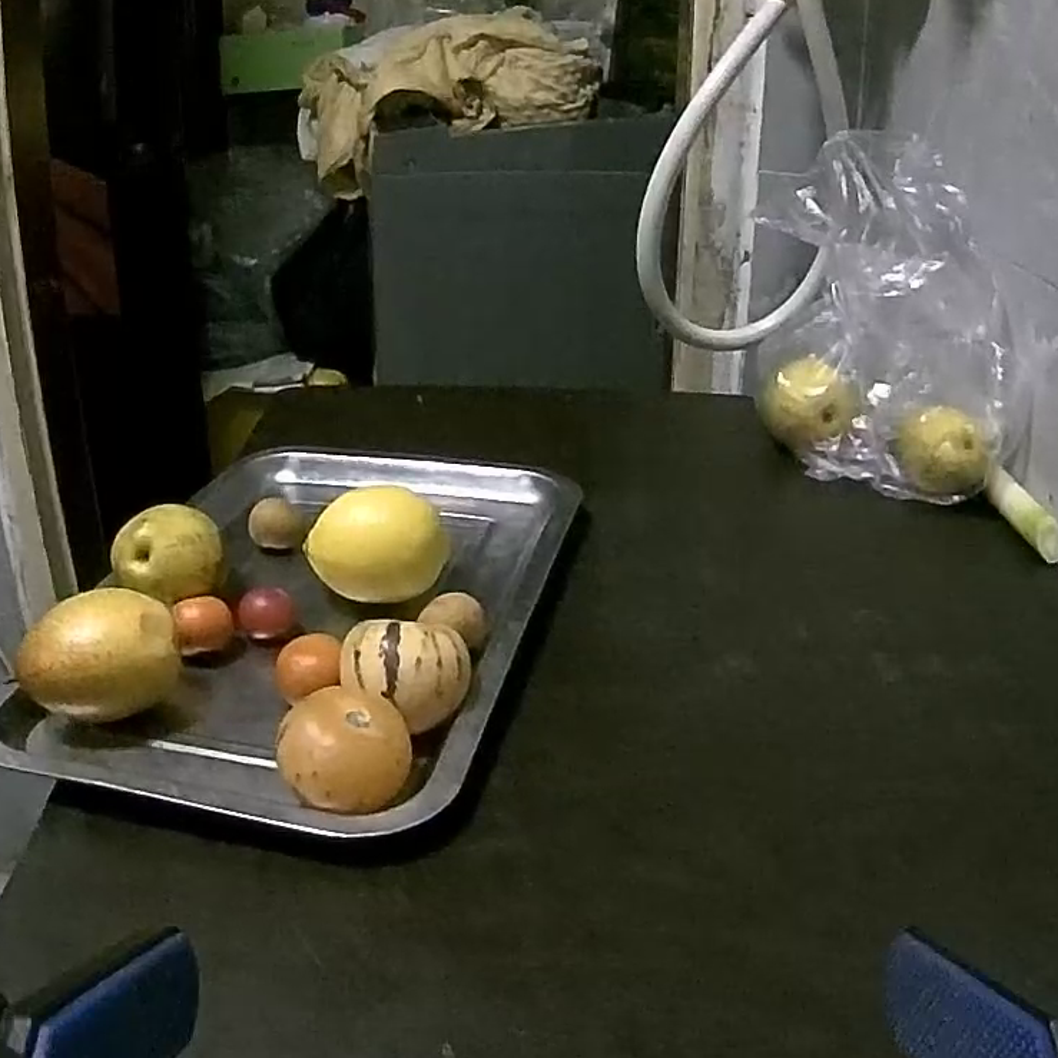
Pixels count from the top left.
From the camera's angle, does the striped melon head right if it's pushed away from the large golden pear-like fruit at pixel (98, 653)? Yes.
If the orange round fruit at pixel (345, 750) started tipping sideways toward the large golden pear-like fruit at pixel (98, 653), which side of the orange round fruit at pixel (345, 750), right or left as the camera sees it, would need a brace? Left.
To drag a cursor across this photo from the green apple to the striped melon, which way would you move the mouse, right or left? Right.
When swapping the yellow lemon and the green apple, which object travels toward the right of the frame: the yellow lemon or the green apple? The green apple.
